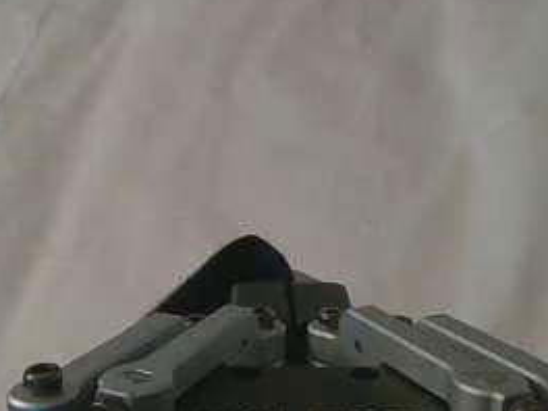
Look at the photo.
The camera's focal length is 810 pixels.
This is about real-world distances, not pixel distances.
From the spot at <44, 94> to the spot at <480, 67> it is 368 millimeters.
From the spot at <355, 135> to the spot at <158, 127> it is 161 millimeters.
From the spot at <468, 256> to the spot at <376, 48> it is 216 millimeters.
